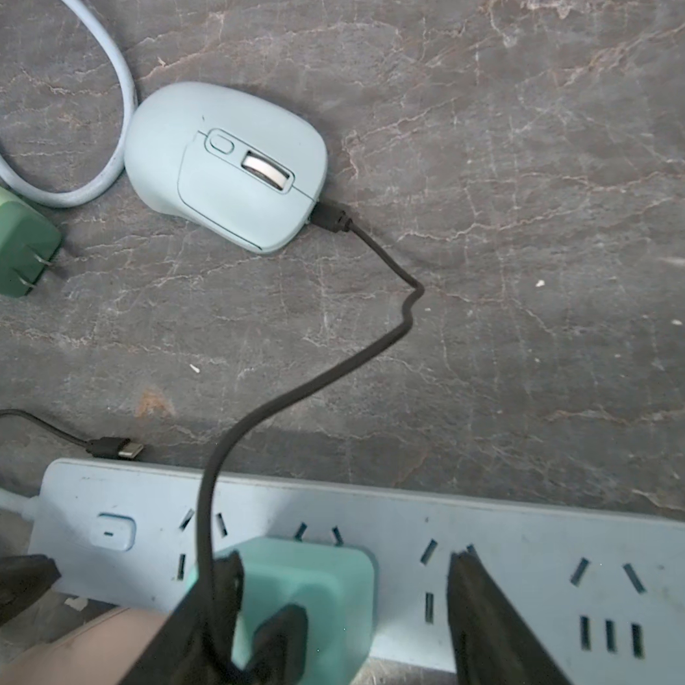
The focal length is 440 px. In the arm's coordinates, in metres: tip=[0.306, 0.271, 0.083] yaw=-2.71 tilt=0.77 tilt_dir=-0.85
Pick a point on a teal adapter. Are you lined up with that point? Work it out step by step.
Teal adapter: pixel (341, 600)
Where the gripper would land if lowered vertically: (358, 563)
Error right in the picture ≈ -0.002 m
Error up in the picture ≈ -0.005 m
Picture right, in the arm's axes = (cos(yaw), sin(yaw)) = (cos(-2.71), sin(-2.71)) = (-0.908, -0.418)
Picture up, in the arm's axes = (-sin(yaw), cos(yaw)) = (0.418, -0.908)
Move = error right * picture right + error up * picture up = -0.002 * (-0.908, -0.418) + (-0.005) * (0.418, -0.908) = (0.000, 0.005) m
Goal = tip + move = (0.306, 0.271) + (0.000, 0.005) = (0.306, 0.276) m
Length of the move = sqrt(0.000^2 + 0.005^2) = 0.005 m
Lined up (within 0.02 m)? 0.005 < 0.02, so yes
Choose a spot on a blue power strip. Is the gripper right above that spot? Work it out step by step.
Blue power strip: pixel (541, 547)
Where the gripper would land if lowered vertically: (358, 563)
Error right in the picture ≈ 0.047 m
Error up in the picture ≈ 0.001 m
Picture right, in the arm's axes = (cos(yaw), sin(yaw)) = (cos(-2.71), sin(-2.71)) = (-0.908, -0.418)
Picture up, in the arm's axes = (-sin(yaw), cos(yaw)) = (0.418, -0.908)
Move = error right * picture right + error up * picture up = 0.047 * (-0.908, -0.418) + 0.001 * (0.418, -0.908) = (-0.042, -0.021) m
Goal = tip + move = (0.306, 0.271) + (-0.042, -0.021) = (0.264, 0.250) m
Length of the move = sqrt((-0.042)^2 + (-0.021)^2) = 0.047 m
Lined up (within 0.02 m)? 0.047 >= 0.02, so no
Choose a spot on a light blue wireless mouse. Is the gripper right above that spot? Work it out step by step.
Light blue wireless mouse: pixel (226, 163)
Where the gripper would land if lowered vertically: (358, 563)
Error right in the picture ≈ -0.061 m
Error up in the picture ≈ 0.130 m
Picture right, in the arm's axes = (cos(yaw), sin(yaw)) = (cos(-2.71), sin(-2.71)) = (-0.908, -0.418)
Picture up, in the arm's axes = (-sin(yaw), cos(yaw)) = (0.418, -0.908)
Move = error right * picture right + error up * picture up = -0.061 * (-0.908, -0.418) + 0.130 * (0.418, -0.908) = (0.110, -0.093) m
Goal = tip + move = (0.306, 0.271) + (0.110, -0.093) = (0.416, 0.178) m
Length of the move = sqrt(0.110^2 + (-0.093)^2) = 0.144 m
Lined up (within 0.02 m)? 0.144 >= 0.02, so no
